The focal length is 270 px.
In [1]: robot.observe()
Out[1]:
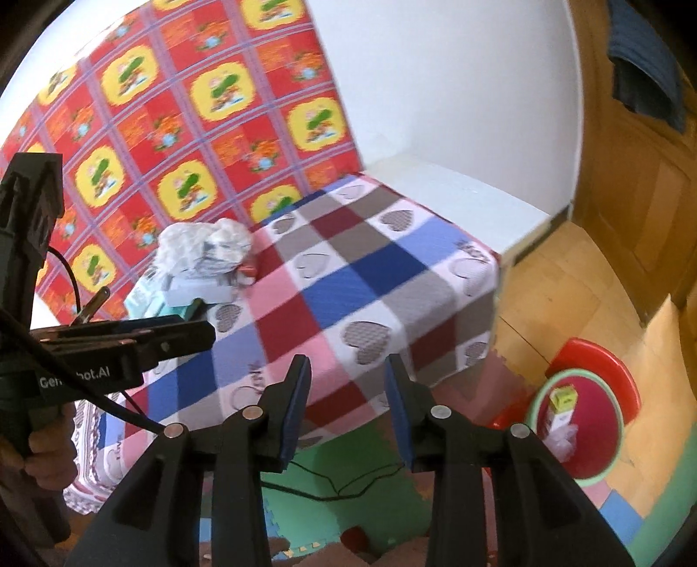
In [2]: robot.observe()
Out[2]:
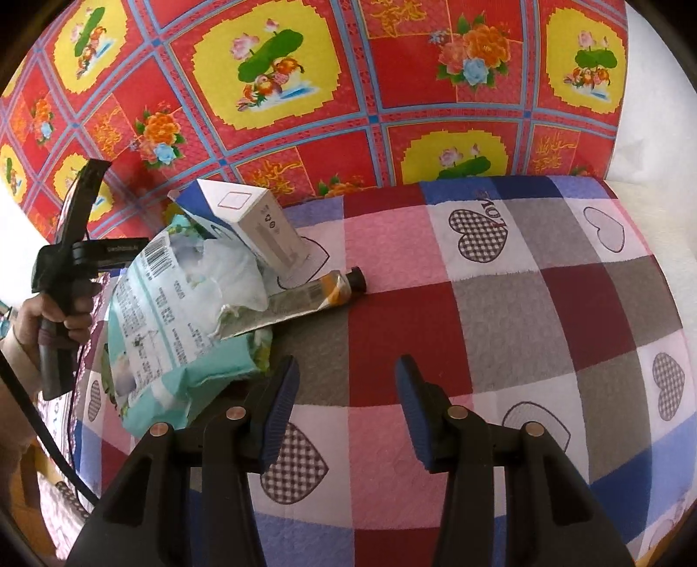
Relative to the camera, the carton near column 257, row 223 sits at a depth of 17 cm.
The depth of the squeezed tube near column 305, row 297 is 19 cm.
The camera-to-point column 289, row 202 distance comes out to 27 cm.
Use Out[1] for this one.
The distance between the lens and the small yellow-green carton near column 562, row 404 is 39 cm.
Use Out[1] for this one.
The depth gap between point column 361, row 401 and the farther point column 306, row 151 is 18 cm.
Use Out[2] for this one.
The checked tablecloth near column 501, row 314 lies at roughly 16 cm from the camera.
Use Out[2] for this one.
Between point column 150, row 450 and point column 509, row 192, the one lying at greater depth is point column 509, row 192.
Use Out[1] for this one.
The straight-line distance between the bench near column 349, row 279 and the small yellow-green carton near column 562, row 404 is 52 cm.
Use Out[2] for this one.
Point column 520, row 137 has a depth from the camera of 19 cm.
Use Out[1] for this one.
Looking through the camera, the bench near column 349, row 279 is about 34 cm away.
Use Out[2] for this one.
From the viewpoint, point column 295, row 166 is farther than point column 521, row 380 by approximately 10 cm.
